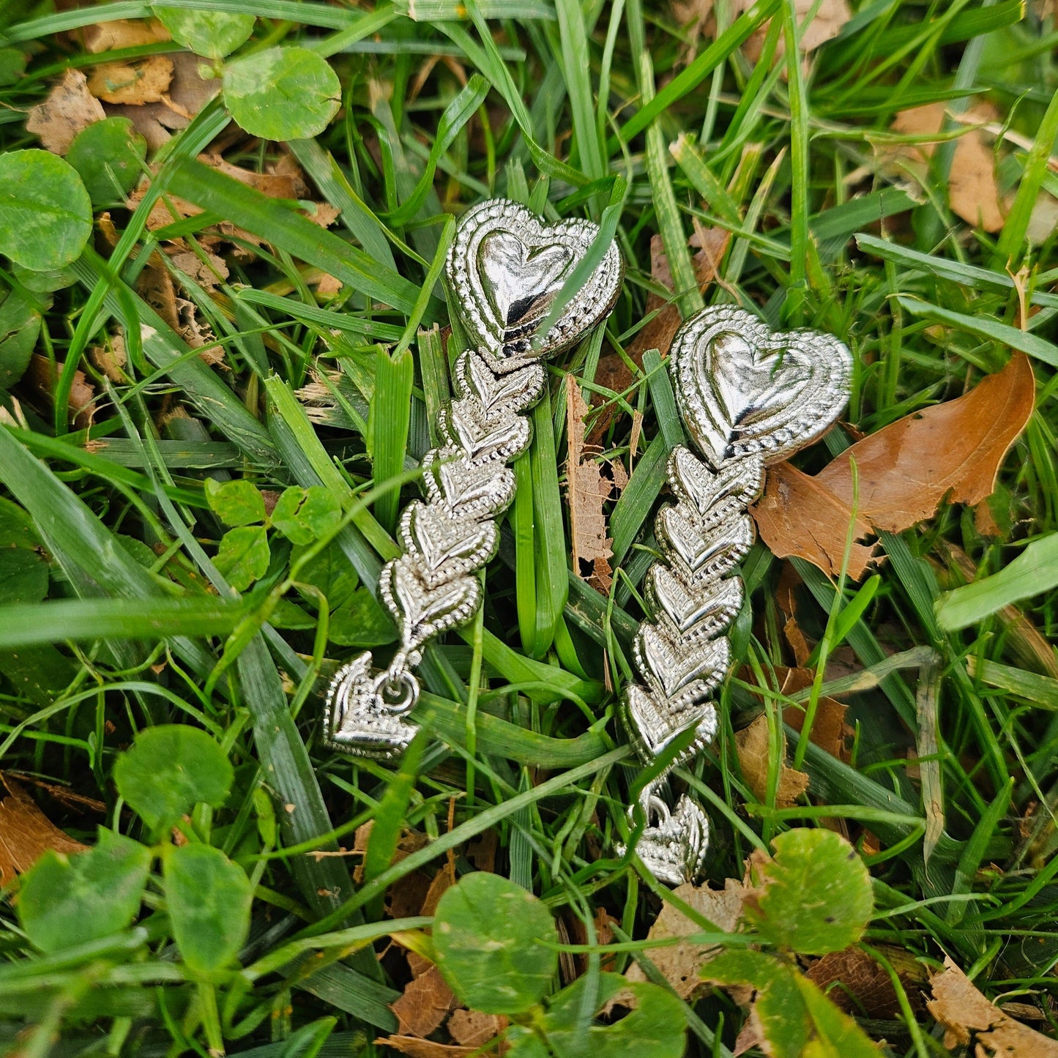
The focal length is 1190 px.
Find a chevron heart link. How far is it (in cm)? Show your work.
Position in the image: (693, 603)
Edge pixels: (646, 591), (734, 616)
Apparent size = sqrt((734 - 646)^2 + (616 - 591)^2) = 91 px
Real size: about 1.0 cm
Depth = focal length * real size / apparent size = 1190 * 1.0 / 91 = 13.1 cm
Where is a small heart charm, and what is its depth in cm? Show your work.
Position in the image: (755, 384)
Edge pixels: (673, 370), (846, 399)
Apparent size = sqrt((846 - 673)^2 + (399 - 370)^2) = 175 px
Real size: about 2.0 cm
Depth = focal length * real size / apparent size = 1190 * 2.0 / 175 = 13.6 cm
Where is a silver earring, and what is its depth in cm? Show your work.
Position in the image: (711, 539)
Edge pixels: (652, 873), (762, 323)
Apparent size = sqrt((762 - 652)^2 + (873 - 323)^2) = 561 px
Real size: about 6.4 cm
Depth = focal length * real size / apparent size = 1190 * 6.4 / 561 = 13.6 cm
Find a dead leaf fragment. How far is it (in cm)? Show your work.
Position in the image: (899, 473)
Edge pixels: (768, 545), (1034, 397)
Apparent size = sqrt((1034 - 768)^2 + (545 - 397)^2) = 304 px
Real size: about 3.5 cm
Depth = focal length * real size / apparent size = 1190 * 3.5 / 304 = 13.7 cm
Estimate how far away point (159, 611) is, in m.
0.113
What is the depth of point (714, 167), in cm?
14.5
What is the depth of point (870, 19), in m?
0.148
